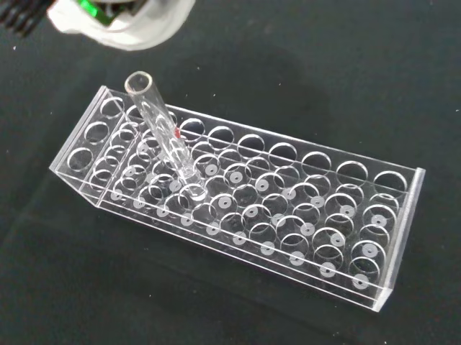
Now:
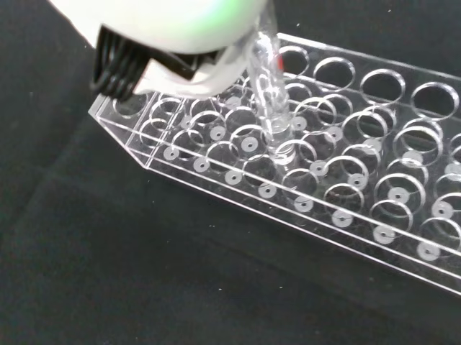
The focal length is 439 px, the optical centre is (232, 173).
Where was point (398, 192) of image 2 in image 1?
[278, 217]
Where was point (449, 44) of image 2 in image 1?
[319, 109]
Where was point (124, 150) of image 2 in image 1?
[80, 194]
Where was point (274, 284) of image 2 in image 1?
[190, 290]
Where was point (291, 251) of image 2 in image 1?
[203, 265]
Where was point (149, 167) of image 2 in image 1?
[99, 206]
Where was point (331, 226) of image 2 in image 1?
[230, 245]
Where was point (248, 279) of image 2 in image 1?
[172, 287]
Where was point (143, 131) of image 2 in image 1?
[91, 181]
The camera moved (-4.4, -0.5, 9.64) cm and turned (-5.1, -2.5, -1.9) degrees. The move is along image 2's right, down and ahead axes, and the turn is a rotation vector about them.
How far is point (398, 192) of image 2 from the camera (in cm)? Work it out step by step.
In image 1: (278, 217)
Lens distortion: small
Corrected for the turn = (278, 217) rotated by (5.1, 2.5, 1.9) degrees = (296, 180)
Shift in x = 296 − 398 = -102 px
Pixels from centre = 296 − 232 = 64 px
Depth = (focal length × move right − pixels from centre × move ahead) ÷ shift = (439 × (-4.4) − 64 × 9.64) ÷ (-102) = (-1931.6 − 616.96) ÷ (-102) = -2548.56 ÷ (-102) = 25.0 cm
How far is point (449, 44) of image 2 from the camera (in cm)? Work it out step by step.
In image 1: (319, 109)
Lens distortion: small
Corrected for the turn = (319, 109) rotated by (5.1, 2.5, 1.9) degrees = (344, 71)
Shift in x = 344 − 449 = -105 px
Pixels from centre = 344 − 232 = 112 px
Depth = (focal length × move right − pixels from centre × move ahead) ÷ shift = (439 × (-4.4) − 112 × 9.64) ÷ (-105) = (-1931.6 − 1079.68) ÷ (-105) = -3011.28 ÷ (-105) = 28.7 cm
